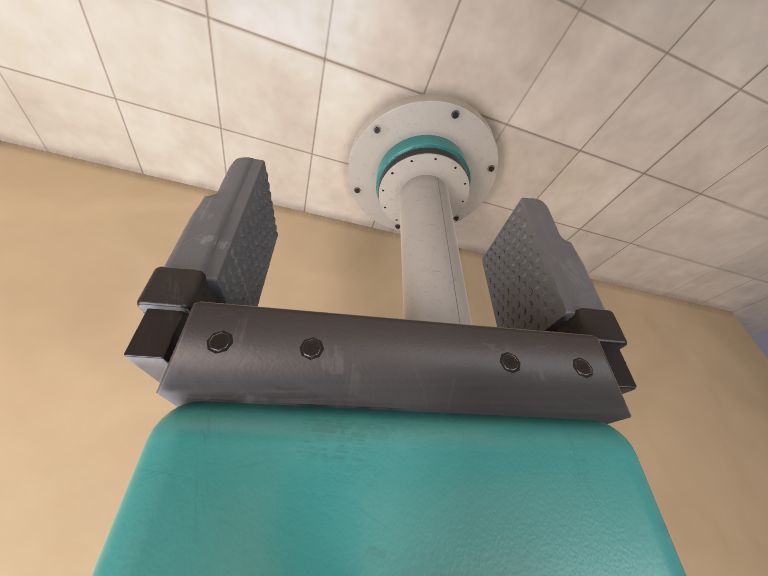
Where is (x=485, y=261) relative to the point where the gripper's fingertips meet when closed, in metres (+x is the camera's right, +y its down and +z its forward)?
(0.045, 0.017, 0.017)

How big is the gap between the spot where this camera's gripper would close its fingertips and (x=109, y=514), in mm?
944

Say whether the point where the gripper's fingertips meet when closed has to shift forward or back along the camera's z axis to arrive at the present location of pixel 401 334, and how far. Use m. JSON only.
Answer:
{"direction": "back", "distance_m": 0.060}

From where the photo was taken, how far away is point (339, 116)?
997 mm

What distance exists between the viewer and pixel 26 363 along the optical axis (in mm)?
756

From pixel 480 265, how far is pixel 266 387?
59.30 inches

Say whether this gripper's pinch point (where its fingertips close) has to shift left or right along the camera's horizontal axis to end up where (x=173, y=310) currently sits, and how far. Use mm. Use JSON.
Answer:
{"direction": "left", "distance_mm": 51}

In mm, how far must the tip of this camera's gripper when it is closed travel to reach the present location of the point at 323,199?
1214

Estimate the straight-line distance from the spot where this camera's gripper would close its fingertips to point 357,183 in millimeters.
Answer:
1088

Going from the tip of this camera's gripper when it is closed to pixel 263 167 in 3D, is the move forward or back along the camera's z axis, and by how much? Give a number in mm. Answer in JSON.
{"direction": "back", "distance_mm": 22}

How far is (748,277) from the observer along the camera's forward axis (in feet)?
5.522

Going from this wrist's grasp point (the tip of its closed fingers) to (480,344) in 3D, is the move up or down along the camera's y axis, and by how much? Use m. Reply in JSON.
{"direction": "down", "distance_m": 0.042}

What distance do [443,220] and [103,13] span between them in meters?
1.030

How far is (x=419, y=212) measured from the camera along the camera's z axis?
0.916 m

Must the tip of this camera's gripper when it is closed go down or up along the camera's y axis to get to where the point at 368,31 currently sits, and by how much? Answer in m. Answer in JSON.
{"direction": "up", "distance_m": 0.649}

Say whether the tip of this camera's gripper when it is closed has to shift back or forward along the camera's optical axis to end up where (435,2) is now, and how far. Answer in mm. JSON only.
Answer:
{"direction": "forward", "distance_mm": 641}

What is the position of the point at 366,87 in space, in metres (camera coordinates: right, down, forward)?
(-0.053, -0.602, 0.927)

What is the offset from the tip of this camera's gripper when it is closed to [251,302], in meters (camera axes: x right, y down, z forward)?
(-0.048, 0.034, -0.023)

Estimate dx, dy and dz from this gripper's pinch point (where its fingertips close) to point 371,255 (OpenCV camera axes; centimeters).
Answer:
(-5.6, -10.8, 117.2)

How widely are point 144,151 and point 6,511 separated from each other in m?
1.054
